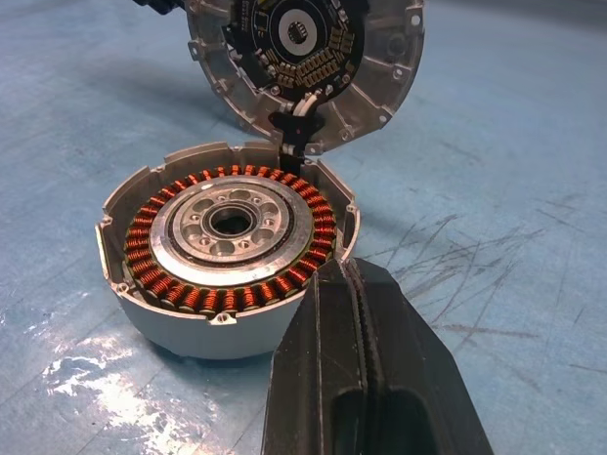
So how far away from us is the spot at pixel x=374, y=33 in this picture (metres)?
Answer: 0.13 m
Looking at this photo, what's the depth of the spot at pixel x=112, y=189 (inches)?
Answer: 8 in
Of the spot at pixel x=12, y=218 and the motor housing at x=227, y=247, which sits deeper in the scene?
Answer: The spot at pixel x=12, y=218
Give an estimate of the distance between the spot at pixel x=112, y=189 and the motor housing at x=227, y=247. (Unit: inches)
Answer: 4 in
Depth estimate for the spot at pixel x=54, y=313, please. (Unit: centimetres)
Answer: 15 cm
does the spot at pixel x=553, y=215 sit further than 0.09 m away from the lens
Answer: Yes
